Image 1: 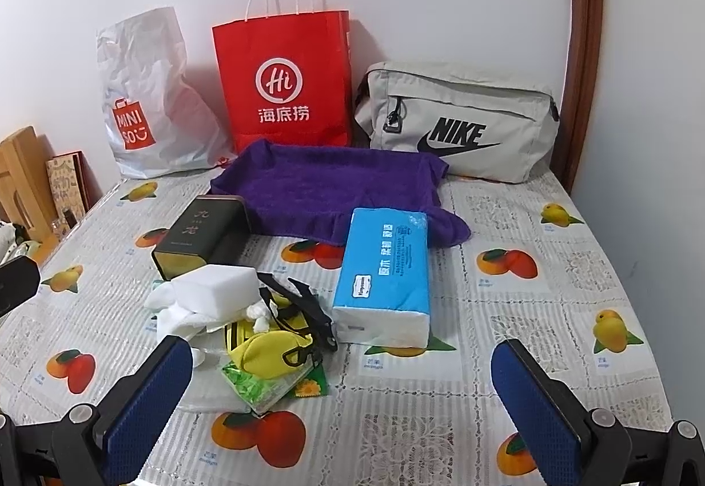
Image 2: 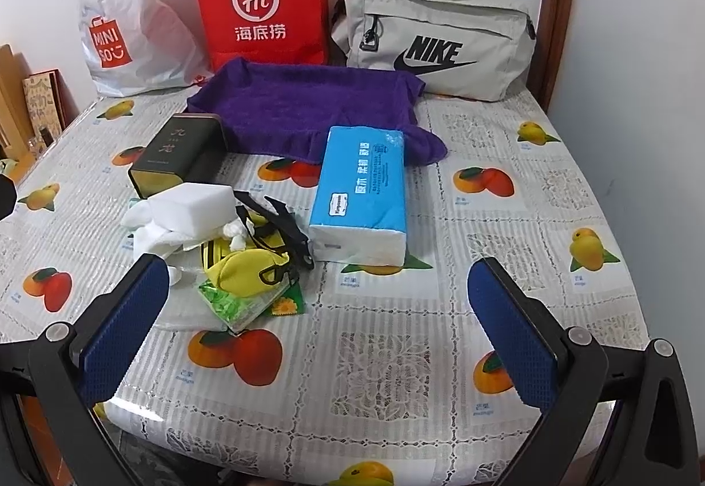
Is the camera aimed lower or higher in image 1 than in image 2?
higher
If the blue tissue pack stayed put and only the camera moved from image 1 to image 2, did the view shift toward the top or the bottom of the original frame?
the bottom
